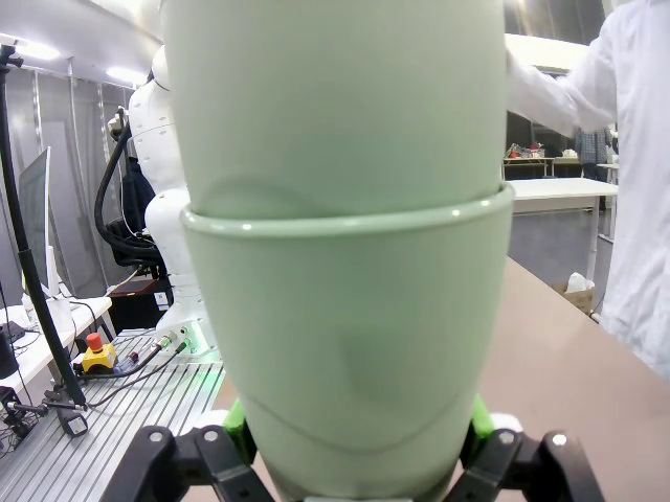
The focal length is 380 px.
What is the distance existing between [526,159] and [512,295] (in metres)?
5.87

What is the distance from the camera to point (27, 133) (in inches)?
99.04

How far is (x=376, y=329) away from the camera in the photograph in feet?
0.21

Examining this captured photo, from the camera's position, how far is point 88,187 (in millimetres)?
3702

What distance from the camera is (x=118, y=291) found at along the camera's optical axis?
2.32 meters

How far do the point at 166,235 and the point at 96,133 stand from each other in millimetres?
4290

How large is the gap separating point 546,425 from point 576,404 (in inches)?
2.22

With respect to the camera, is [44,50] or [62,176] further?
[62,176]

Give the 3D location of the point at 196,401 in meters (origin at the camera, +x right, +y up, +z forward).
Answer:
(-0.281, -0.285, 0.695)

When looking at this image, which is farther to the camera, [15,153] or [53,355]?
[15,153]

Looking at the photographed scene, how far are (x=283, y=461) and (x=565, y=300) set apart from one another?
2.228 ft

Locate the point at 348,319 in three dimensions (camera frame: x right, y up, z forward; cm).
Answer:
(0.2, -1.0, 6.3)

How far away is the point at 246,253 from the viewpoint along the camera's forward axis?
2.44 inches

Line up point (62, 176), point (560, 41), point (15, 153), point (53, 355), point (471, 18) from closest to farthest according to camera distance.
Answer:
point (471, 18) → point (53, 355) → point (15, 153) → point (62, 176) → point (560, 41)

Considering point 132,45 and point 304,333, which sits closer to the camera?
point 304,333

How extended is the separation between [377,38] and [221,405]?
0.50 meters

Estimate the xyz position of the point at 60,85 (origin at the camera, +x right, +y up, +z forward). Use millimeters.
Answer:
(-2911, 1849, 2944)

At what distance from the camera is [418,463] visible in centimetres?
8.3

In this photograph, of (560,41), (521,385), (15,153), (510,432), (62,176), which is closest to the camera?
(510,432)

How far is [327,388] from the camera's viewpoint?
7.0 centimetres

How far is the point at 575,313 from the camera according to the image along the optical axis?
56.1 cm

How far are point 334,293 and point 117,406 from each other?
832 millimetres

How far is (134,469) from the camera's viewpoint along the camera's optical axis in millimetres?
73
